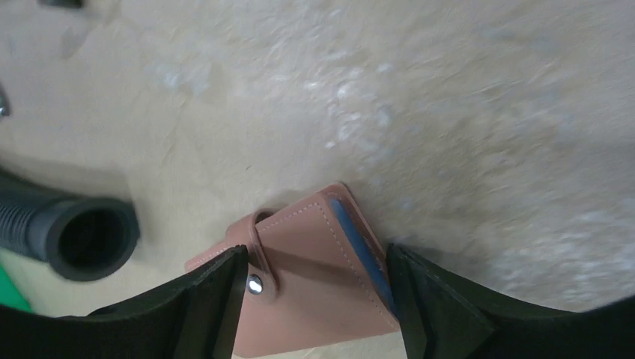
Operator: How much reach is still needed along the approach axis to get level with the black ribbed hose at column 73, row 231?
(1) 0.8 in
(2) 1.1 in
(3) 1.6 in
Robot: 3
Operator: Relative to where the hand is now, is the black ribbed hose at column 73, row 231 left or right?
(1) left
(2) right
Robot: 1
